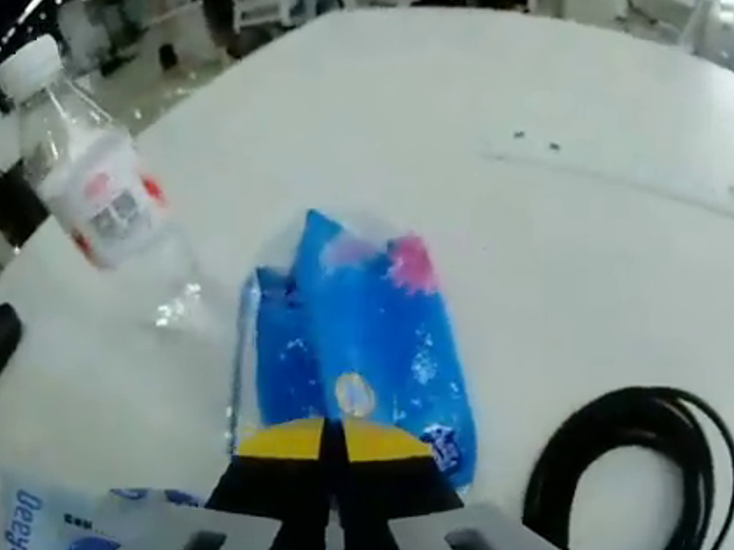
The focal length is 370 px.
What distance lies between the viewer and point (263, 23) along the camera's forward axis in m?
2.11

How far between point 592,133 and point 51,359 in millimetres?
481

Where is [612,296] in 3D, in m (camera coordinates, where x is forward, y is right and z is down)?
(0.175, 0.138, 0.014)

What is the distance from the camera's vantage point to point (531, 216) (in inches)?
8.74

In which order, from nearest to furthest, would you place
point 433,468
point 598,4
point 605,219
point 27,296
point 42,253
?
point 433,468 < point 605,219 < point 27,296 < point 42,253 < point 598,4

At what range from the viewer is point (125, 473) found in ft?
0.47

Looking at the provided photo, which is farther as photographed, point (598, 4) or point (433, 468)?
point (598, 4)

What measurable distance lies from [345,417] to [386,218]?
14.9 centimetres

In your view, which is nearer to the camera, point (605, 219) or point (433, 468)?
point (433, 468)

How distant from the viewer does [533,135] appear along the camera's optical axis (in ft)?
0.92

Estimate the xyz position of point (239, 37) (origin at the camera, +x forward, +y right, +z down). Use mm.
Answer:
(2484, -1017, -1961)

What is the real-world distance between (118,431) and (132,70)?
17.095 ft

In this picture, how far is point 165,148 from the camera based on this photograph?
1.218 feet

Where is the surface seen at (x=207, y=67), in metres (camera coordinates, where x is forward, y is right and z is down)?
(3.220, -1.643, -2.193)

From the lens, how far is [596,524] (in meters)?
0.11

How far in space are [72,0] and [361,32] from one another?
503.0cm

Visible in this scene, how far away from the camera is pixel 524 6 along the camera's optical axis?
1738 mm

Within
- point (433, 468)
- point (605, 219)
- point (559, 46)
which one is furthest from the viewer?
point (559, 46)

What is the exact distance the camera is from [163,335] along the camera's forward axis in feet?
0.65

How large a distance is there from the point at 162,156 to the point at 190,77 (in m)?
3.68

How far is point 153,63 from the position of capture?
352.6 cm

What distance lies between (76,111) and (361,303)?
0.500ft
